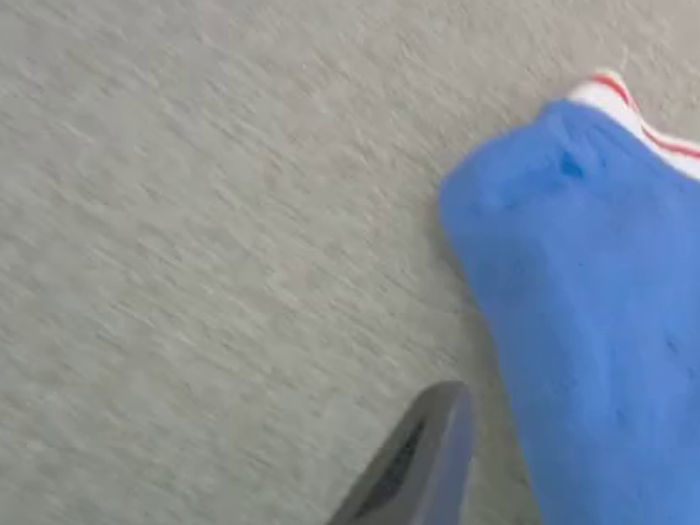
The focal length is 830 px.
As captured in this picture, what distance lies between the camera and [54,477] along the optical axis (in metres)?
0.146

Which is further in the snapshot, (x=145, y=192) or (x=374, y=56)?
(x=374, y=56)

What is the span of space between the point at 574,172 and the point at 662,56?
0.216 feet

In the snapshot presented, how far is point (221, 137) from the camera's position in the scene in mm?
174

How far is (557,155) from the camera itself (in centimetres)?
18.0

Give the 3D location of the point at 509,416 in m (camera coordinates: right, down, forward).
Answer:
(0.032, 0.031, 0.167)

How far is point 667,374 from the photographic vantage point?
15.3 centimetres

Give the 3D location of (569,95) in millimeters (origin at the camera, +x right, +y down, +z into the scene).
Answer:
(51, -41, 194)

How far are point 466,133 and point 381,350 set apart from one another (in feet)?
0.184

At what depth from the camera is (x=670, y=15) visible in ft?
0.757

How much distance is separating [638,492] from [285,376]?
0.224 ft

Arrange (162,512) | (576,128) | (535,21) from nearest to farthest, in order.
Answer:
1. (162,512)
2. (576,128)
3. (535,21)

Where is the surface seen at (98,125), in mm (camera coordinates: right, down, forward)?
(-43, -24, 169)

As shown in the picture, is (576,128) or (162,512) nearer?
(162,512)

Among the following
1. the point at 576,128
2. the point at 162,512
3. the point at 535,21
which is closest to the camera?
the point at 162,512

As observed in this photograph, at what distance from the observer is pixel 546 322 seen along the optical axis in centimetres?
15.5

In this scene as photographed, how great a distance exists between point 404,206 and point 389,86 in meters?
0.028

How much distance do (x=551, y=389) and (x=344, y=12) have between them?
0.097m

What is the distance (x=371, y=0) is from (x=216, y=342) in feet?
0.286

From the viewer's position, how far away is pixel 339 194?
0.176 meters

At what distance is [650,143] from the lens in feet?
0.640

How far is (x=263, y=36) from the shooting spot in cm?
18.5

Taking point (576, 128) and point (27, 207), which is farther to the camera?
point (576, 128)
